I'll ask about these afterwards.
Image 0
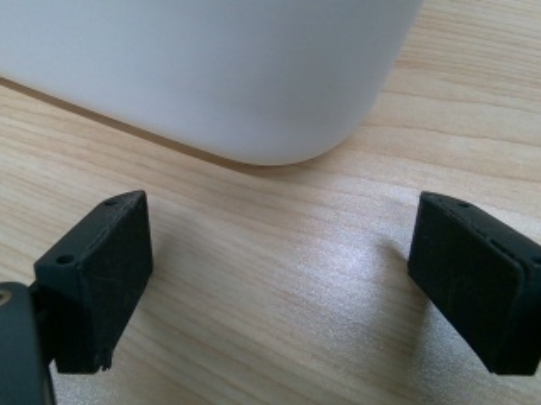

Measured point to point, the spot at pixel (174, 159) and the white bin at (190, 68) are 42 mm apart.
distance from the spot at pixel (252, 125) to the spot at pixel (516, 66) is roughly 120 mm
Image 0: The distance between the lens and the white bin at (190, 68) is 82 mm.
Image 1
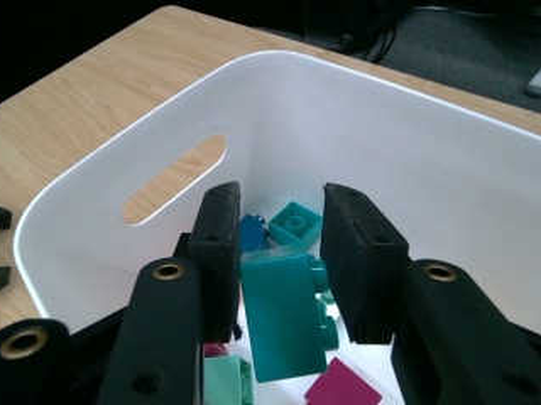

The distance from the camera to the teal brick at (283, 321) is 87 mm.
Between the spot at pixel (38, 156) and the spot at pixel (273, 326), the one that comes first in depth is the spot at pixel (273, 326).
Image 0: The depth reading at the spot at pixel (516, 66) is 148 mm.
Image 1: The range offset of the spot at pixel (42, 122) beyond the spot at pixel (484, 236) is 262 mm.
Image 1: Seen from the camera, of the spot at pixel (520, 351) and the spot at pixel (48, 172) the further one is the spot at pixel (48, 172).
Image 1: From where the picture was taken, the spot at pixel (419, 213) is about 225 mm away.
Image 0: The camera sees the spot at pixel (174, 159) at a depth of 119 mm.
